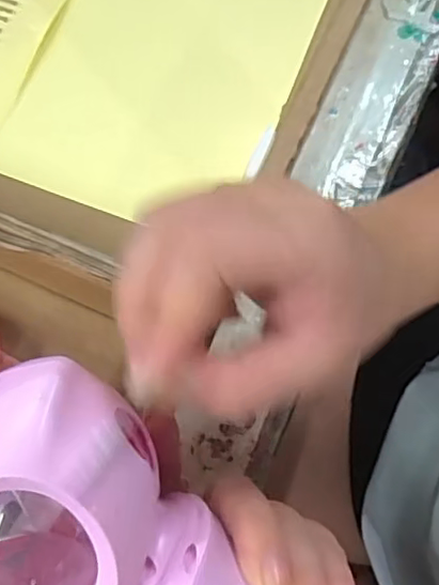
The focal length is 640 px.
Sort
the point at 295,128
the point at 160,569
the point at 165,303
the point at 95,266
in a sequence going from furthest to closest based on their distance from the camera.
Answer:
the point at 295,128 > the point at 95,266 > the point at 160,569 > the point at 165,303

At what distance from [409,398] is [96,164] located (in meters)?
0.240

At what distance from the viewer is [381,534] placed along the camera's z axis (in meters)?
0.392

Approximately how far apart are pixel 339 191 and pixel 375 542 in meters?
0.213

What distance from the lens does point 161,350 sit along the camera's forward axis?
0.182 m

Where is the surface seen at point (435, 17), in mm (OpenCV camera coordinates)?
(131, -168, 415)

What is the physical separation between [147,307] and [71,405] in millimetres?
36

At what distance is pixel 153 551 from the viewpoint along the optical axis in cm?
20.4

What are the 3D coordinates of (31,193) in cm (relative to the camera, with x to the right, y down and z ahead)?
(-10.6, -5.6, 35.6)

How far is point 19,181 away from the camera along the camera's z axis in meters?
0.356

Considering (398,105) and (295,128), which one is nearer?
(295,128)

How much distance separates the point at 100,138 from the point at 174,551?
9.46 inches

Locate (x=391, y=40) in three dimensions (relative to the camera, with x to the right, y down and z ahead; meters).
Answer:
(0.104, -0.154, 0.409)

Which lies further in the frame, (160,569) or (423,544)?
(423,544)

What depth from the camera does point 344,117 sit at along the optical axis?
1.281 ft

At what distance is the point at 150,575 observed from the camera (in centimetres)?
20.1

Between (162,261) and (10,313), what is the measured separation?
18.1cm

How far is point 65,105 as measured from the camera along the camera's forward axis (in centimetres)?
36.8

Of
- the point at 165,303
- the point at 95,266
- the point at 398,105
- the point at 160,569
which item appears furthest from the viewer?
the point at 398,105

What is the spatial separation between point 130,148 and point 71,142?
3.4 centimetres

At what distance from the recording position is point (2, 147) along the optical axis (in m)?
0.359

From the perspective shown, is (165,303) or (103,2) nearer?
(165,303)

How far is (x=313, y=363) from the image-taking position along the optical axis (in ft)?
0.651
